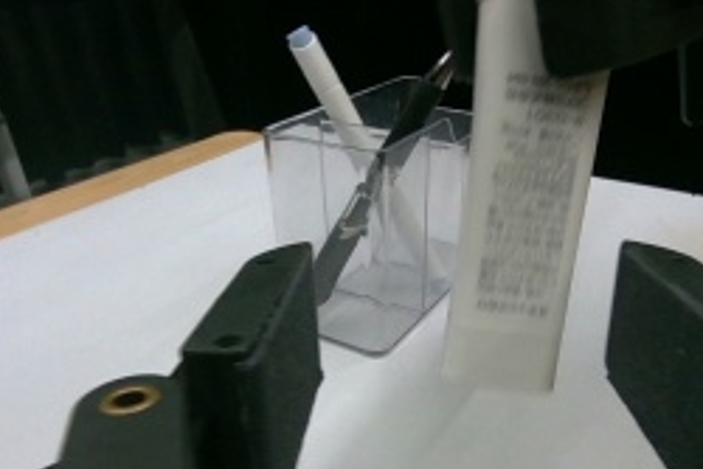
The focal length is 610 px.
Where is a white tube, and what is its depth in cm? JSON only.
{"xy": [535, 122], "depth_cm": 10.2}
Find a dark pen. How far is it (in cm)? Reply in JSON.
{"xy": [423, 99], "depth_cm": 25.8}
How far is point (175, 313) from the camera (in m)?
0.329
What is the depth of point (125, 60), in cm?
218.4
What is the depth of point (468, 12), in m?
0.108
